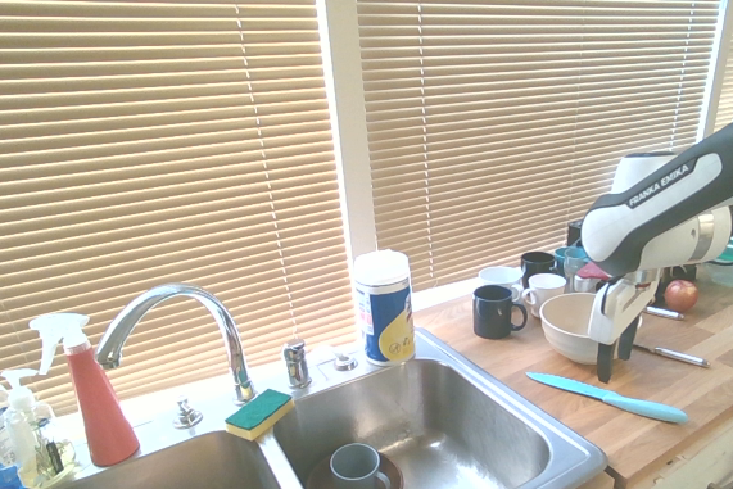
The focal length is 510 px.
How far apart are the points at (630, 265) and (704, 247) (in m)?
0.09
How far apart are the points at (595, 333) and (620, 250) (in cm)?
17.7
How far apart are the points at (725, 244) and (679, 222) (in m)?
0.14
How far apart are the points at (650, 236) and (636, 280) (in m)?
0.19
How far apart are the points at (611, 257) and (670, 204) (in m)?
0.10
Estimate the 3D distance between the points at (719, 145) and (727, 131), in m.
0.01
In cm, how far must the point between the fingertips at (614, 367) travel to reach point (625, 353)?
4.1
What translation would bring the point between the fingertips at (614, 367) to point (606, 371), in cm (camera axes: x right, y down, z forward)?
-3.1, -0.1, -4.6
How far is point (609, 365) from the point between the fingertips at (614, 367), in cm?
6.5
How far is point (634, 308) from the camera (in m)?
0.77
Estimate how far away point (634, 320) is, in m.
0.83
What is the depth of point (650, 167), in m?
0.66
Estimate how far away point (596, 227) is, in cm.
60.7
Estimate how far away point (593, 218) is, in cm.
61.4
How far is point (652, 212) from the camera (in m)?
0.53
